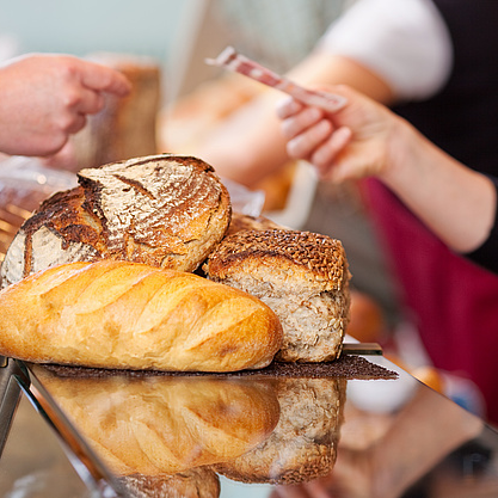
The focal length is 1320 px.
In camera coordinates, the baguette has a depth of 1.25 metres.
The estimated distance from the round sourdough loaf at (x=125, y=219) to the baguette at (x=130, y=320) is 0.15 metres.
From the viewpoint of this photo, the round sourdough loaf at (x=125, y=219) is 1.36 metres away.
